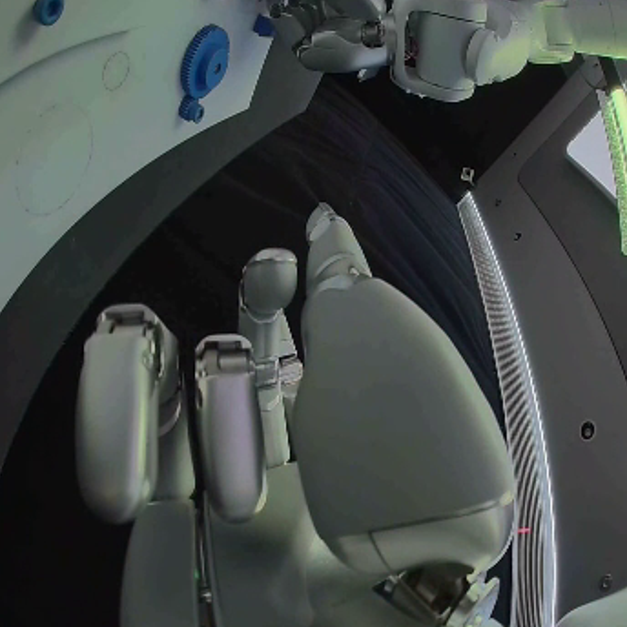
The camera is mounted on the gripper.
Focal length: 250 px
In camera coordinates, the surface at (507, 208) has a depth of 1726 millimetres.
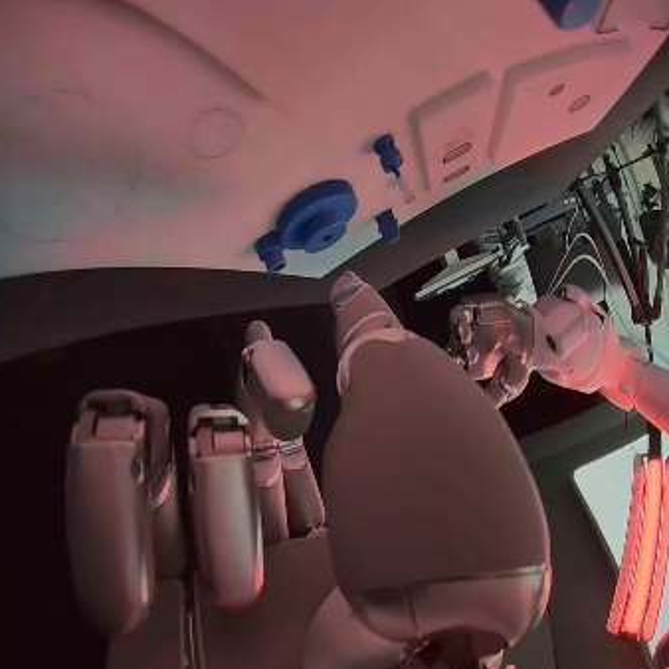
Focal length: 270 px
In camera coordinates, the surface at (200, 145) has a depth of 95 millimetres.
